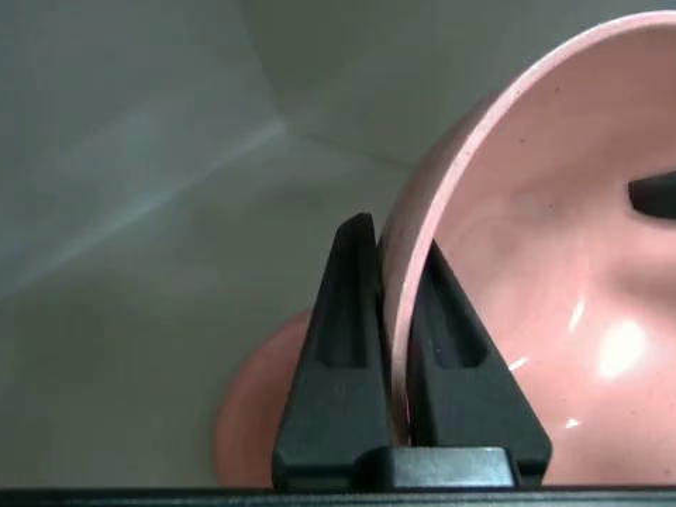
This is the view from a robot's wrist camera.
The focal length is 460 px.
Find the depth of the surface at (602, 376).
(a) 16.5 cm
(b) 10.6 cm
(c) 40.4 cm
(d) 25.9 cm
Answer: a
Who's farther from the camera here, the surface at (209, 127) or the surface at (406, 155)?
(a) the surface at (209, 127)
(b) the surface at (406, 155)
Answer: a
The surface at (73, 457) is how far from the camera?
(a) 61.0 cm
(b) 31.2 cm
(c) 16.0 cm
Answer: b
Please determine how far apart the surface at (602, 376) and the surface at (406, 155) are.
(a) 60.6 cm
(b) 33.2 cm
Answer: b
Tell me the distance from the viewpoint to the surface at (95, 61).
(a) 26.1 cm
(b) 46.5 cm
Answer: b
